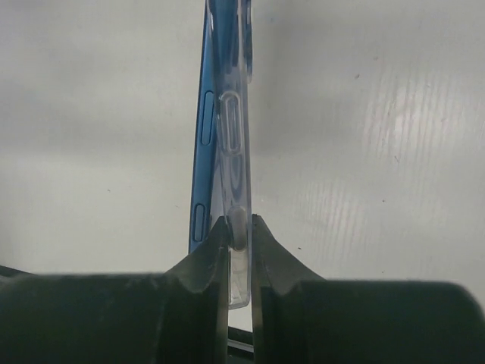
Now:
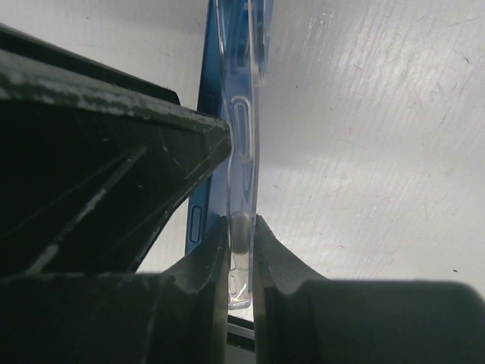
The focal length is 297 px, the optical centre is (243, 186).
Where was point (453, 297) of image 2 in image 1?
on the gripper
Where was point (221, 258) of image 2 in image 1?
on the gripper
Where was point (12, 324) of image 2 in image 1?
on the gripper
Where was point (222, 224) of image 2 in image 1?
on the gripper
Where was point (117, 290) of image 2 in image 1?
on the gripper
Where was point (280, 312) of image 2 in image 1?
on the gripper
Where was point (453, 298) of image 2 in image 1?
on the gripper
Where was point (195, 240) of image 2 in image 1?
on the gripper
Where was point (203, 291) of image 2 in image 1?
on the gripper
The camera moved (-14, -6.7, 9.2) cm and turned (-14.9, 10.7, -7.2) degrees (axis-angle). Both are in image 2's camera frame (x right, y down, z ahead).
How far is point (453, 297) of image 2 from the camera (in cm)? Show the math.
In image 1: it moves with the camera, so can't triangulate
Estimated depth: about 3.2 cm
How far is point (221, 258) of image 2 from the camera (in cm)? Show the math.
In image 1: it moves with the camera, so can't triangulate
Estimated depth: about 9.3 cm
